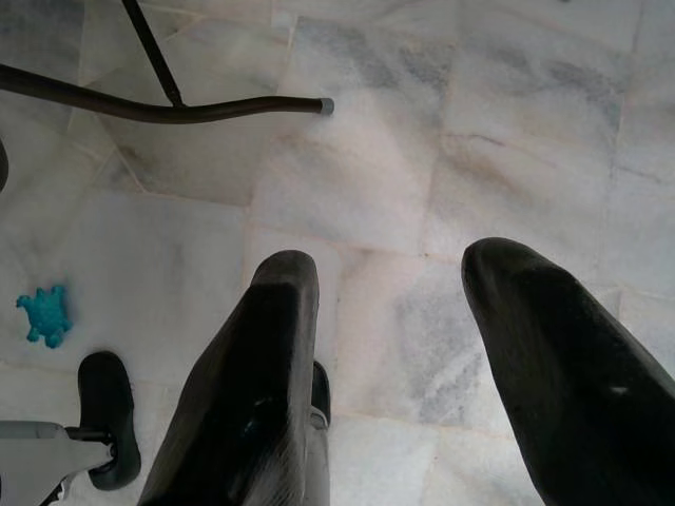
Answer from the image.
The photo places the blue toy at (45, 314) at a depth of 0.63 metres.
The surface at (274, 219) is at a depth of 0.67 metres.
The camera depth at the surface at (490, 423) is 0.65 metres.
